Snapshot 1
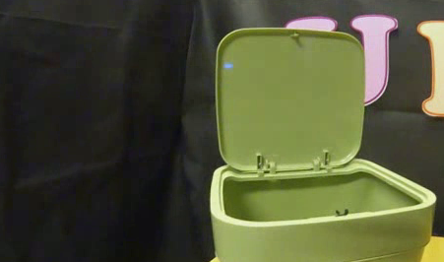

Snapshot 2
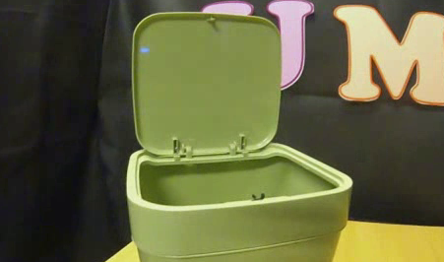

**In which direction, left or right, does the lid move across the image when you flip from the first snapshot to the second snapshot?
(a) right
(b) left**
b

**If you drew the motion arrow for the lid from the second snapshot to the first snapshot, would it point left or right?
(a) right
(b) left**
a

